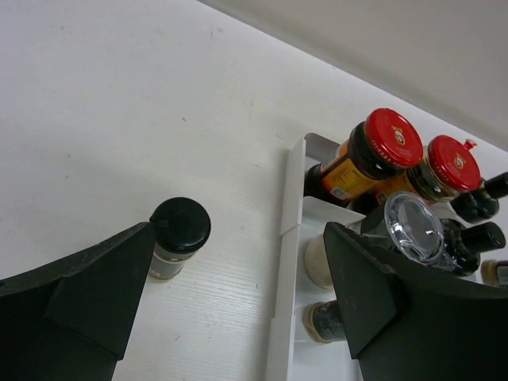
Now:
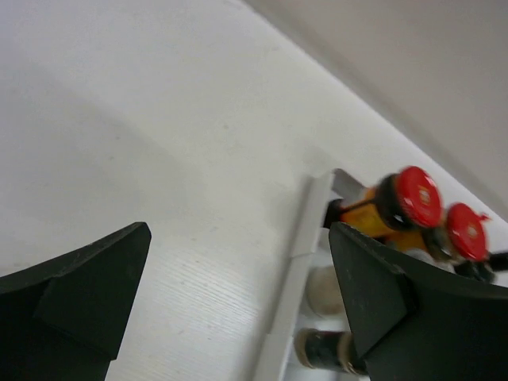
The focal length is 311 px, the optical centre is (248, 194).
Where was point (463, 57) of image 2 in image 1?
out of view
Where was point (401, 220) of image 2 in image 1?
[381, 167]
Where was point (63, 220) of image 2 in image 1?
[27, 251]
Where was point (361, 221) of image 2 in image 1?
[342, 179]
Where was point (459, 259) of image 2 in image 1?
[453, 193]
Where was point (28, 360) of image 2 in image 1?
on the gripper
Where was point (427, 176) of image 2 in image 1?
[397, 115]
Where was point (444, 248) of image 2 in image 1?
[435, 187]
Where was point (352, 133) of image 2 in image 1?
[320, 96]
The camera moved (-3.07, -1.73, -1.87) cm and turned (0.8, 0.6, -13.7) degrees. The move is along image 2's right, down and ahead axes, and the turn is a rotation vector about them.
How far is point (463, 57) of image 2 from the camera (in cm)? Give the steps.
In image 1: out of view, so can't triangulate
Depth by eye ≈ 49.4 cm
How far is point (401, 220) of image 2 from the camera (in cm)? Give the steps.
In image 1: (381, 167)
Lens distortion: small
With the camera's turn undone = (381, 167) rotated by (-0.8, -0.6, 13.7) degrees = (379, 203)
Disparity in x = 379 - 401 = -22 px
Pixels from centre = 379 - 248 = 131 px
Depth = (focal length × move right - pixels from centre × move ahead) / disparity = (311 × (-3.07) - 131 × (-1.87)) / (-22) = (-954.77 - (-244.97)) / (-22) = -709.8 / (-22) = 32.3 cm
